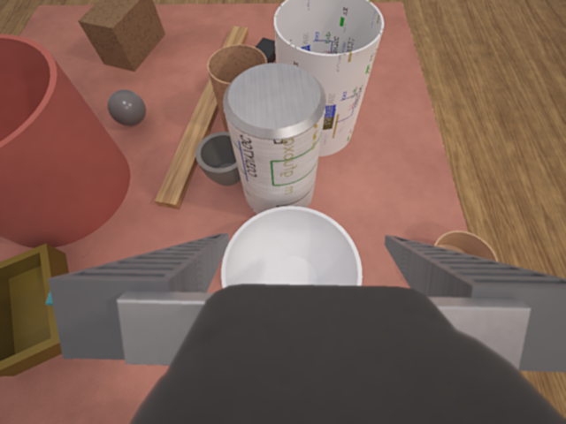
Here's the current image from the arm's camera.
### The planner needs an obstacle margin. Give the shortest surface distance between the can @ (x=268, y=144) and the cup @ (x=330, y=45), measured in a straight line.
About 0.7 in

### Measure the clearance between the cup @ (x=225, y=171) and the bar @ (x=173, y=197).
About 0.6 in

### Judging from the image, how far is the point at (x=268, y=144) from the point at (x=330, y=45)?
About 6.7 in

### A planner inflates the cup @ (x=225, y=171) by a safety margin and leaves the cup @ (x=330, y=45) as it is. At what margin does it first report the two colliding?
About 1.8 in

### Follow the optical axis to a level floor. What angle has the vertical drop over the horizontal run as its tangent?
About 63°

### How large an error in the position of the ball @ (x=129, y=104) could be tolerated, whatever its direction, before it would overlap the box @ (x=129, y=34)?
About 2.5 in

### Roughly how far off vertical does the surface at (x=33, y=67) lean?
About 1°

